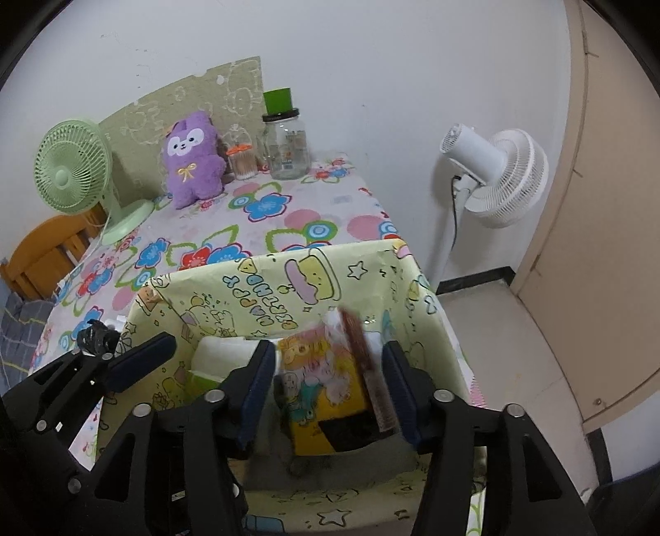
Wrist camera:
Query: What depth would a depth sensor at the camera report for point (221,475)? In cm, please. Format: JSON
Result: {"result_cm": 4.5}
Query: Find the depth of point (518,218). In cm, please. Format: JSON
Result: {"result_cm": 45.2}
Query: From this vantage point, how far off is point (398,148)? In cm, please. Format: JSON
Result: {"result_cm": 60.2}
